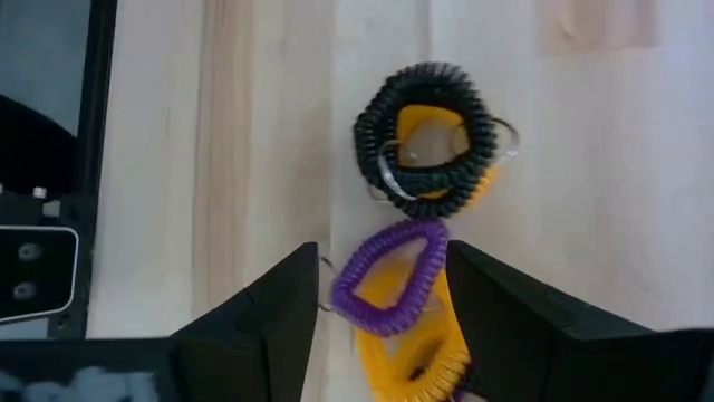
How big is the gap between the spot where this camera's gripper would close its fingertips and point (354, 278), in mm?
44

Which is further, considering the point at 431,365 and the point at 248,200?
the point at 248,200

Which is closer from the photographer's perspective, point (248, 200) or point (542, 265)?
point (542, 265)

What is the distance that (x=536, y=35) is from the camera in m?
0.152

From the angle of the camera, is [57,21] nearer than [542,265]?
No

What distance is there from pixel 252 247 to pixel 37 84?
0.185 m

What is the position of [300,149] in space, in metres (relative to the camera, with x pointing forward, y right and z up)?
(0.175, -0.026, 0.024)

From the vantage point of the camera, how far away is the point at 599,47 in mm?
145

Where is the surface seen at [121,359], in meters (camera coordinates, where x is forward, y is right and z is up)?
(0.034, -0.022, -0.015)

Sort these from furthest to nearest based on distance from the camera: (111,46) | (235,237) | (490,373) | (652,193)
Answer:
(111,46) > (235,237) > (652,193) > (490,373)

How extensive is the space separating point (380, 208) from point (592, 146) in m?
0.088

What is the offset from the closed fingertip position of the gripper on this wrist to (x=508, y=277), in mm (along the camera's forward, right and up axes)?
(-30, 23, 2)

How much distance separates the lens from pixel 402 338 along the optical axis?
146 millimetres

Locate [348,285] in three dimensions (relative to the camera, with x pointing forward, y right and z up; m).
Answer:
(0.149, -0.003, -0.035)

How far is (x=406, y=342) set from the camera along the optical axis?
145 mm

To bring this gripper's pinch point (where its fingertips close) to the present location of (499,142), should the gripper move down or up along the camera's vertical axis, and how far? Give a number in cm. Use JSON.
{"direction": "up", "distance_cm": 4.2}

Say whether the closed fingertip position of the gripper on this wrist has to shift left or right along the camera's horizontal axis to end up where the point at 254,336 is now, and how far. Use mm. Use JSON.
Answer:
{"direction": "left", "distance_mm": 27}

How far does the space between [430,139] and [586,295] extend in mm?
86

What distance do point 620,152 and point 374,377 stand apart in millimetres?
130

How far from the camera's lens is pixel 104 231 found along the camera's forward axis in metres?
0.201

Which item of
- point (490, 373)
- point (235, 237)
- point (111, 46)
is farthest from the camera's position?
point (111, 46)

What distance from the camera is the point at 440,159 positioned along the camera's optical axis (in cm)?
15.5

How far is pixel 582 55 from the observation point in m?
0.146

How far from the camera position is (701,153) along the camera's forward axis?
0.432 feet

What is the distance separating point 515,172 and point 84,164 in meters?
0.229

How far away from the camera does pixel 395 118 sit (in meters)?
0.142
